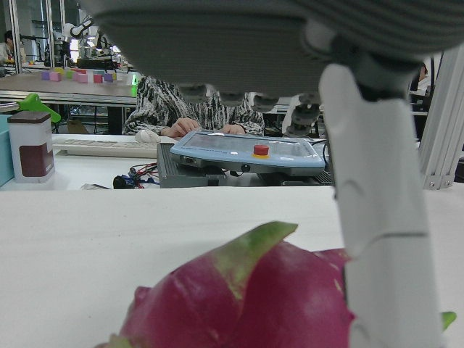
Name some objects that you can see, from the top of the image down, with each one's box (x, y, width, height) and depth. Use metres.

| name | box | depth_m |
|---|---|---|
| teal box | [0, 115, 14, 71] | 0.654 |
| white computer mouse | [135, 130, 26, 14] | 1.067 |
| white keyboard | [53, 139, 104, 20] | 0.914 |
| pink dragon fruit | [100, 222, 254, 126] | 0.148 |

